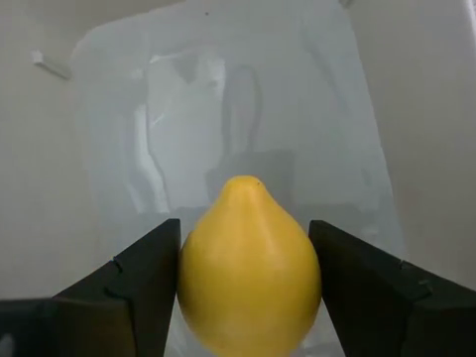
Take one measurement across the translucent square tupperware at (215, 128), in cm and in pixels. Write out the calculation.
Actual size ≈ 11.2 cm
Edge pixels: (77, 130), (376, 127)
Size in pixels = sqrt((376 - 77)^2 + (130 - 127)^2) = 299 px
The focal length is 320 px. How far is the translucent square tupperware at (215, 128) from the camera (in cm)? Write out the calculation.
Depth = focal length * actual size / size in pixels = 320 * 11.2 / 299 = 12.0 cm
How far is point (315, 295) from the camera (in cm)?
8.5
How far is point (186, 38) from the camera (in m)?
0.12
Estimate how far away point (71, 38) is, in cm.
11.9
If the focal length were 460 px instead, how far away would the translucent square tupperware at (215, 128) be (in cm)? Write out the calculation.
Depth = focal length * actual size / size in pixels = 460 * 11.2 / 299 = 17.2 cm
